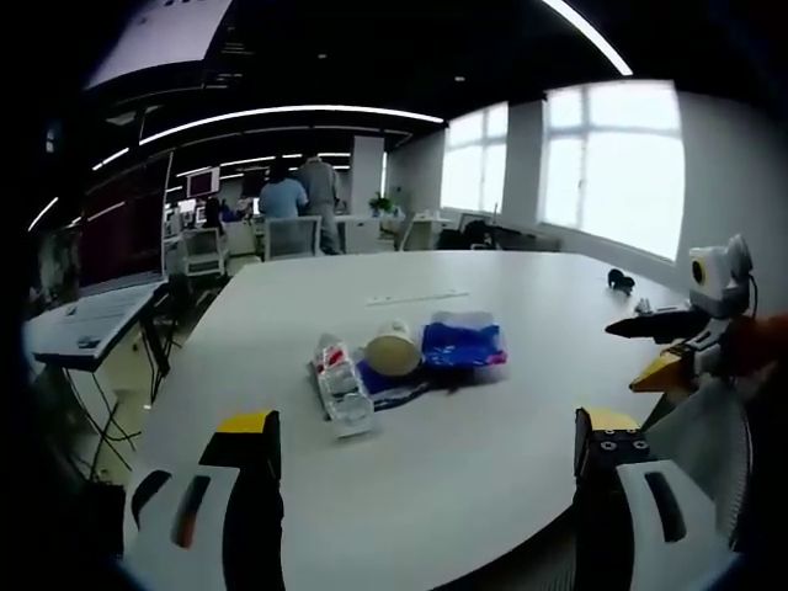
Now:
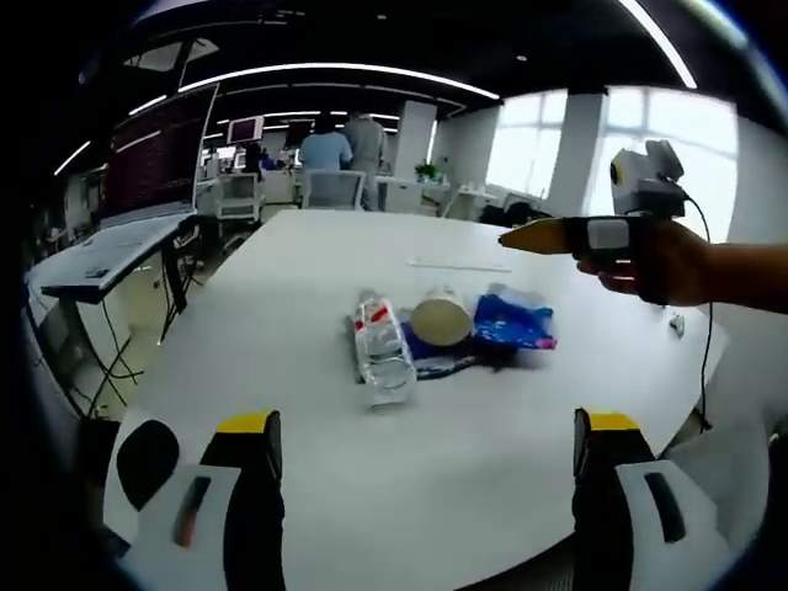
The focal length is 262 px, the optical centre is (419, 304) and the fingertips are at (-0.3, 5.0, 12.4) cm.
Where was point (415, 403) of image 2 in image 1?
[378, 431]
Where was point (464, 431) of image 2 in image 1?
[425, 449]
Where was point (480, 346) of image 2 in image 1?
[434, 371]
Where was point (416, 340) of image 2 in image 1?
[375, 374]
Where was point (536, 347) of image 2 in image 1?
[486, 364]
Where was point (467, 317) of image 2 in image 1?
[414, 348]
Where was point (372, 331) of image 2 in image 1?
[331, 373]
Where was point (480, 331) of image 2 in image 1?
[430, 358]
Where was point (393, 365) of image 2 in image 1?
[354, 401]
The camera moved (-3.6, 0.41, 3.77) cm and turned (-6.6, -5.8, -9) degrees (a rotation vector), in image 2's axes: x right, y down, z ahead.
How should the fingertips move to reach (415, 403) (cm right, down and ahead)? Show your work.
Match in image 1: (378, 431)
Lens distortion: too large to triangulate
Estimated depth ≈ 26.7 cm
Right of the camera ≈ -0.4 cm
Down from the camera ≈ 10.5 cm
From the fingertips = (right, down, depth) - fingertips = (-0.4, 10.5, 26.7) - (-0.3, 5.0, 12.4) = (-0.1, 5.5, 14.3) cm
Would closing now pinch that exact spot? no
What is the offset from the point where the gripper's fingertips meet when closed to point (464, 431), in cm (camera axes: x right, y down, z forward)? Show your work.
Match in image 1: (425, 449)
Lens distortion: too large to triangulate
Estimated depth ≈ 24.2 cm
Right of the camera ≈ 4.6 cm
Down from the camera ≈ 12.9 cm
From the fingertips = (right, down, depth) - fingertips = (4.6, 12.9, 24.2) - (-0.3, 5.0, 12.4) = (4.9, 7.9, 11.8) cm
Would closing now pinch that exact spot? no
